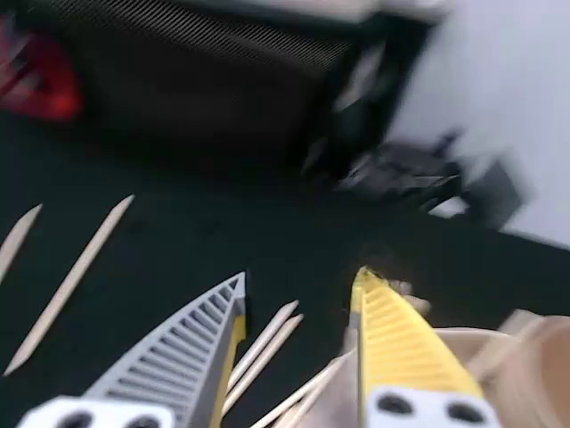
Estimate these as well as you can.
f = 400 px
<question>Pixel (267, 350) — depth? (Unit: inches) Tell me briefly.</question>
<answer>The distance between the lens and pixel (267, 350) is 13.6 in.</answer>
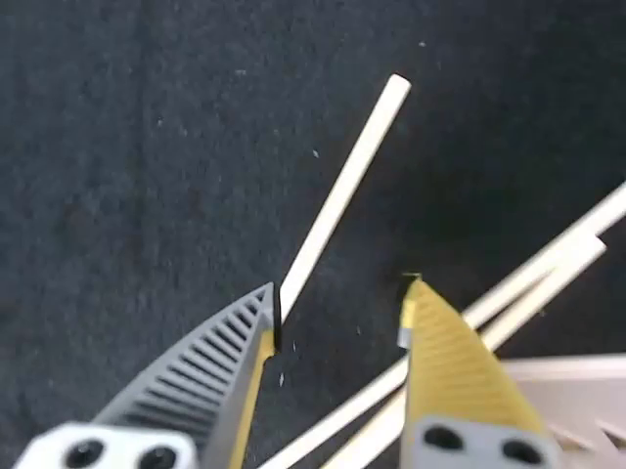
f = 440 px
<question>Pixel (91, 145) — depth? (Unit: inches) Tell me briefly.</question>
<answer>The distance between the lens and pixel (91, 145) is 5.3 in.</answer>
